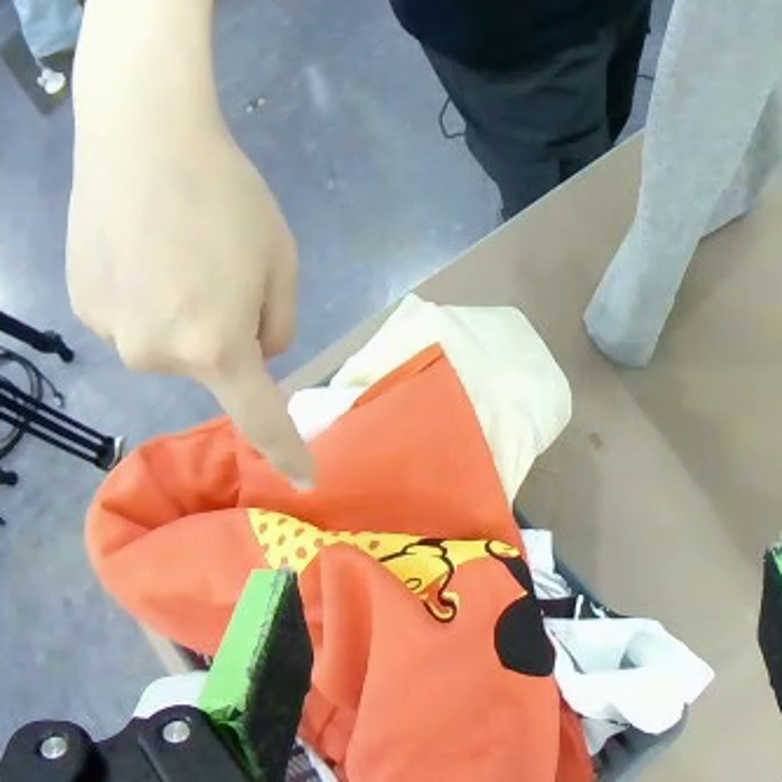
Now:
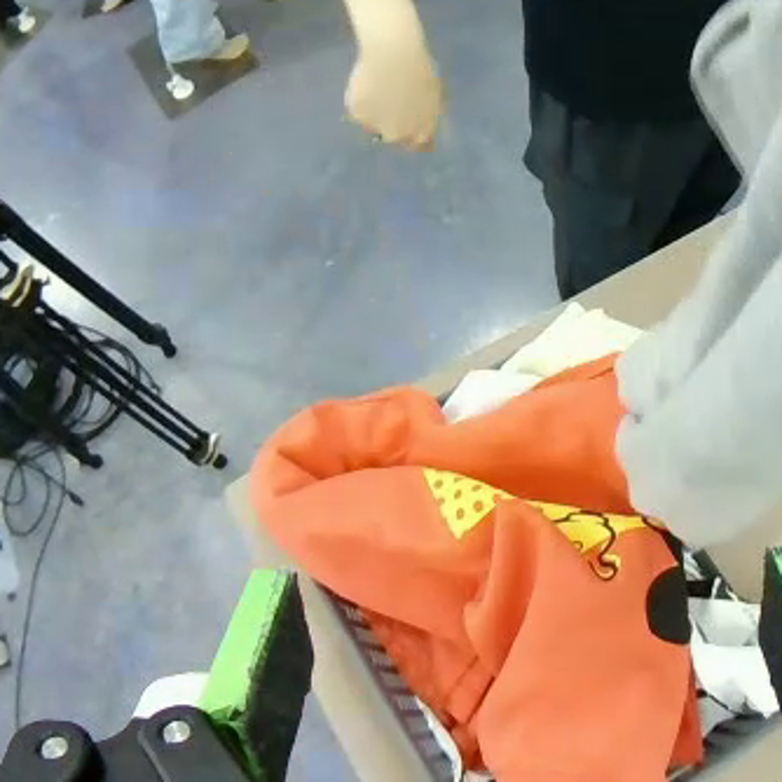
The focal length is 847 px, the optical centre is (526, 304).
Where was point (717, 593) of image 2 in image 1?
[581, 613]
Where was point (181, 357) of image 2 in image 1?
[79, 360]
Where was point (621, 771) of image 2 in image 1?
out of view
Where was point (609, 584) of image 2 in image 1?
[450, 624]
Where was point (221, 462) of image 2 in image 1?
hidden
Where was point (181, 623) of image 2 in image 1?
[115, 634]
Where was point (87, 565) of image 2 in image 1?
[18, 586]
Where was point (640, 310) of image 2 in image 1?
[494, 285]
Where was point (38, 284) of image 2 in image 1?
out of view
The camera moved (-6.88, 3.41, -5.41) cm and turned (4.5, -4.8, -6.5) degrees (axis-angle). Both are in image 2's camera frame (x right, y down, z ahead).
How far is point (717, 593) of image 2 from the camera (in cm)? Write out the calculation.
In image 1: (581, 613)
Lens distortion: too large to triangulate
Depth ≈ 48.6 cm
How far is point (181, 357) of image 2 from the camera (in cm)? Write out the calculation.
In image 1: (79, 360)
Lens distortion: too large to triangulate
Depth ≈ 173.1 cm
